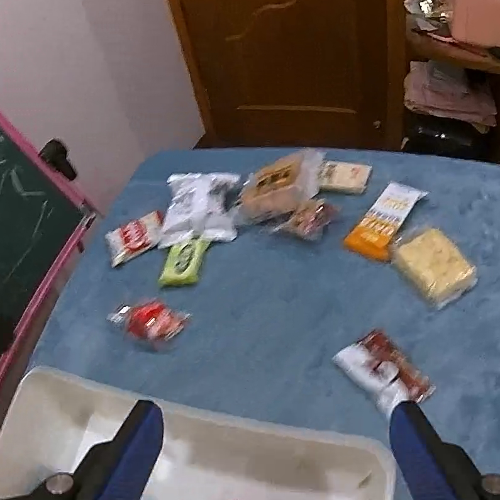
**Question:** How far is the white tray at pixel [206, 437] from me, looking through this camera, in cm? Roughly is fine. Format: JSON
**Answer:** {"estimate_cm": 30}

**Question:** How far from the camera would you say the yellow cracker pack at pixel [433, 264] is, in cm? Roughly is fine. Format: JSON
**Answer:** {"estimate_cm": 36}

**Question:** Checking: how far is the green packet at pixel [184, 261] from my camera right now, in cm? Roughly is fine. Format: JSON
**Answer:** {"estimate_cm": 43}

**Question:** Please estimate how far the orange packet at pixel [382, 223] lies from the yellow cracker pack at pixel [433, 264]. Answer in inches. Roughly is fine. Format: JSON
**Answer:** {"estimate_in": 3}

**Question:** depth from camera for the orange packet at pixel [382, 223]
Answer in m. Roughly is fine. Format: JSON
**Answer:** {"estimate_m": 0.42}

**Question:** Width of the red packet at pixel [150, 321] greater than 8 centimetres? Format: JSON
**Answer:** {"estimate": false}

